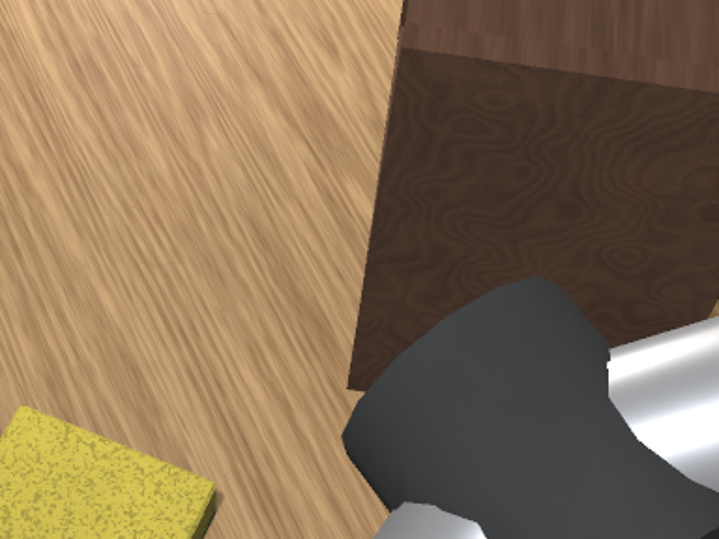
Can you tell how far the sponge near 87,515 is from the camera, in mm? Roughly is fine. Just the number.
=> 718
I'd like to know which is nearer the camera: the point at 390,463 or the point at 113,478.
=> point at 390,463
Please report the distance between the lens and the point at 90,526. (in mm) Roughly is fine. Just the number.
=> 715
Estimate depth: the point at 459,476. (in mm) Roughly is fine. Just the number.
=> 446
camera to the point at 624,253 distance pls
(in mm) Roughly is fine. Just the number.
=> 667
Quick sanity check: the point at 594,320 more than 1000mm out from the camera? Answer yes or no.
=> no
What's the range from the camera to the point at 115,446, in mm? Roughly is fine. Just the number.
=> 740
